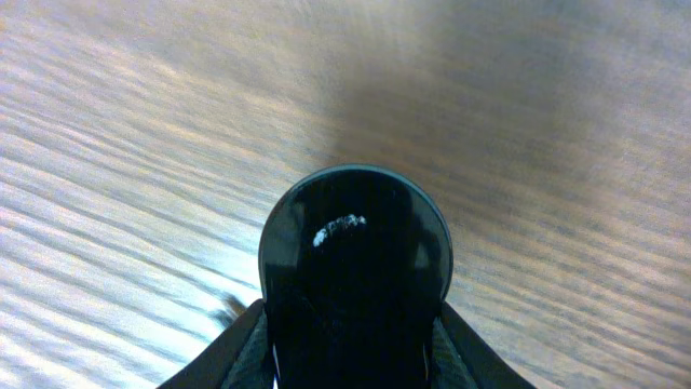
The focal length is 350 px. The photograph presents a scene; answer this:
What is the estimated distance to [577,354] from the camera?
12.3 cm

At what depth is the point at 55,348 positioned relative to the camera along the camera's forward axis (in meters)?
0.14

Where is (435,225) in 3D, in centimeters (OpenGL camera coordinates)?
(2.0, -0.7, -8.0)

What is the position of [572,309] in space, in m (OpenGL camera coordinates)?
(0.079, -0.040, -0.122)

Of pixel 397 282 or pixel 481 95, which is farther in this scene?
pixel 481 95

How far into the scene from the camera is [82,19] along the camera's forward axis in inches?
5.09

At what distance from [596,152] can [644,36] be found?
0.04m

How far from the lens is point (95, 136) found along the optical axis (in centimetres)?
13.2

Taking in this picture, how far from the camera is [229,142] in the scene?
0.420 ft

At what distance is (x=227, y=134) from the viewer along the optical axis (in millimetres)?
128

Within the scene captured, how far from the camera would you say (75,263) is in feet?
0.45

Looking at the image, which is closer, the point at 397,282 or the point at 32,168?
the point at 397,282

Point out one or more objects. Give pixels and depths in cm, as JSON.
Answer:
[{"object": "marker", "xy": [356, 249], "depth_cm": 7.9}]

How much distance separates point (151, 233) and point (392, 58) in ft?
0.36

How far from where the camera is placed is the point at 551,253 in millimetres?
122

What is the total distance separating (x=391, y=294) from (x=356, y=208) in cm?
2.1

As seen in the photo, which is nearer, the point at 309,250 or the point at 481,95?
the point at 309,250

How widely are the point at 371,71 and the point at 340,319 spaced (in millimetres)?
83
